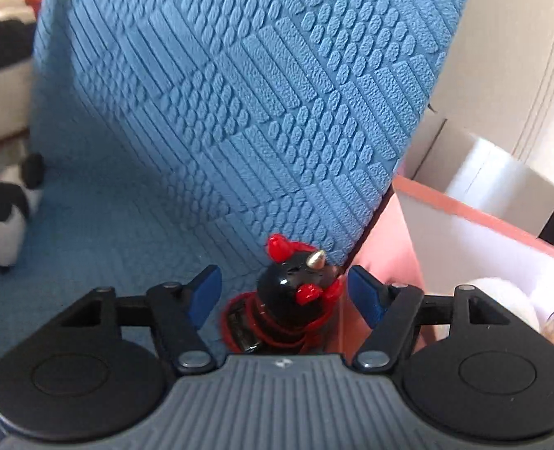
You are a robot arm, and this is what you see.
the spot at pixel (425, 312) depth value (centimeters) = 8.6
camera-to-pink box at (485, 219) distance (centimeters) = 24.5
